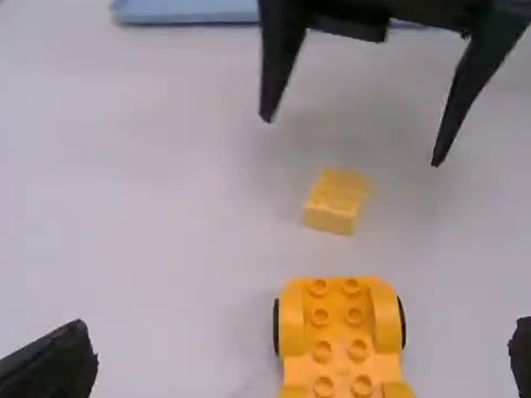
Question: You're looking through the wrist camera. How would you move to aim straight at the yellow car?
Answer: Right: 18 mm and down: 87 mm.

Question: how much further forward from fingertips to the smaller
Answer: 171 mm.

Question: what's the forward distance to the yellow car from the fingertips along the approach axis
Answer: 54 mm.

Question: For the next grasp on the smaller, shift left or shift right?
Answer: Right.

